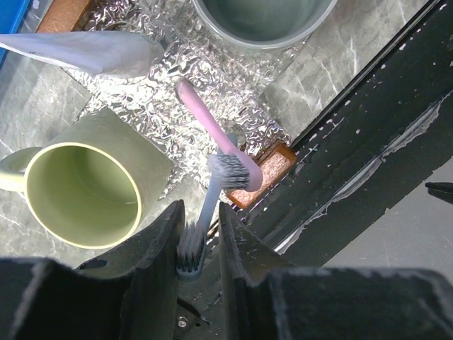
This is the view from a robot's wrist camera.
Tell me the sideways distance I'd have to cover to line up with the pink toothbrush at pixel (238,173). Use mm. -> 15 mm to the right
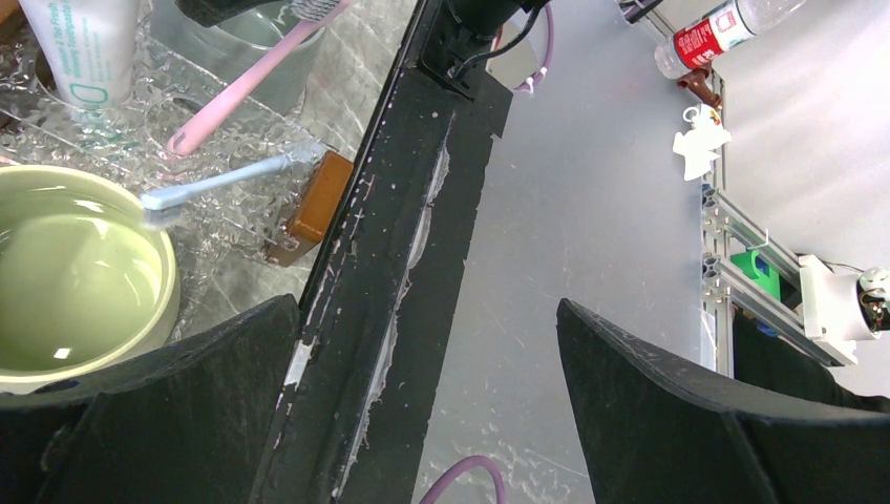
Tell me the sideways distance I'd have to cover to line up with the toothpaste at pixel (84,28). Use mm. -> 148 mm to the left
